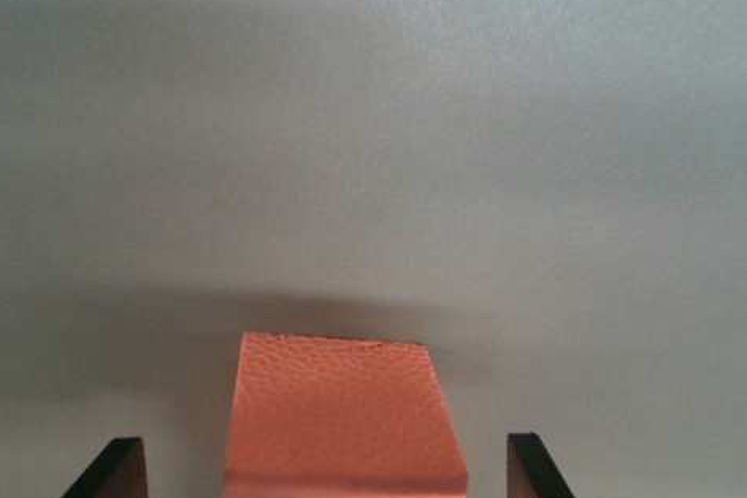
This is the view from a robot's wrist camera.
what's the side-to-side gap from the fingers to the orange-red block
=> right 0.2 inches
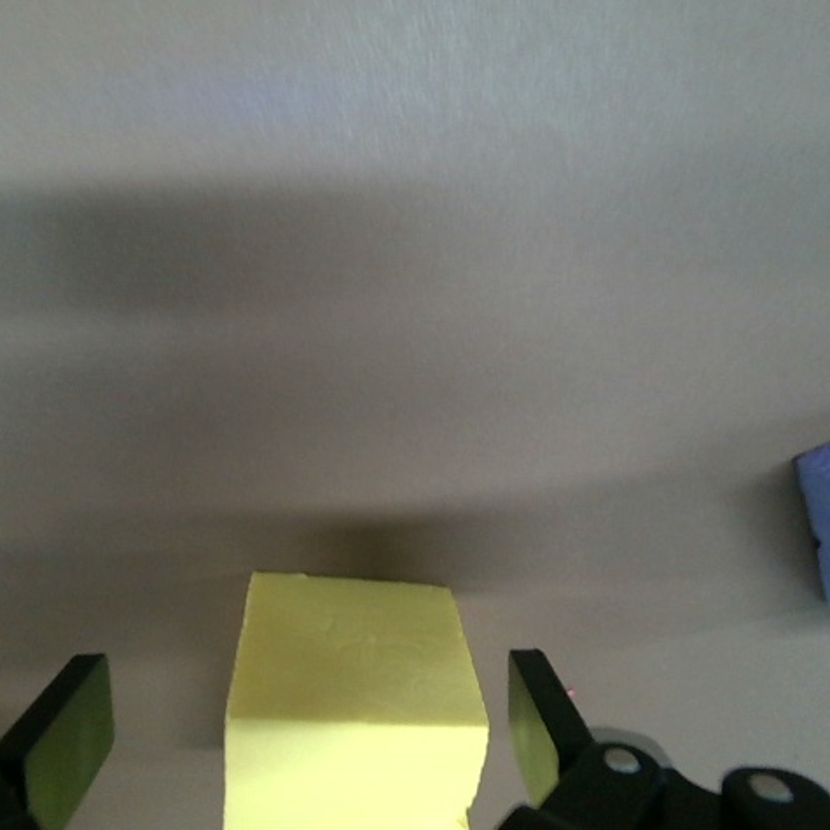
what's the side-to-side gap from the fingers to the yellow block
=> right 0.4 inches
